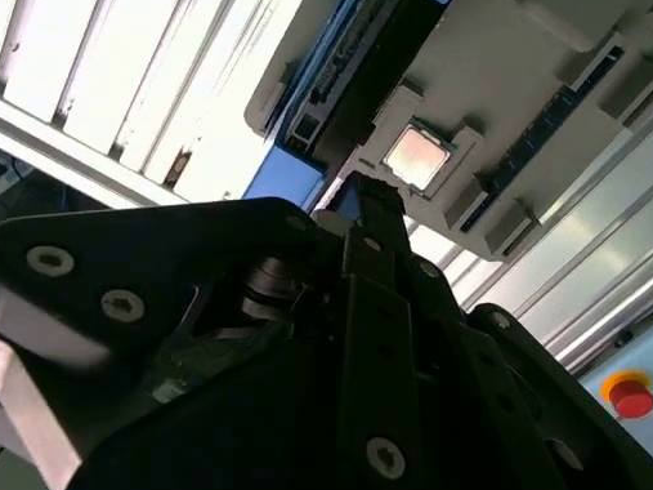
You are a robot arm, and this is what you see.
> Is the point at (x=437, y=53) nearer to the camera than the point at (x=417, y=470), or the other way round?
the point at (x=417, y=470)
> Which has the larger distance to the camera, the point at (x=339, y=379) or the point at (x=522, y=71)?
the point at (x=522, y=71)
> From where this photo was taken, how far away is the point at (x=300, y=294)?
11.0 cm
> Depth estimate for the point at (x=392, y=152), please.
32.0 cm
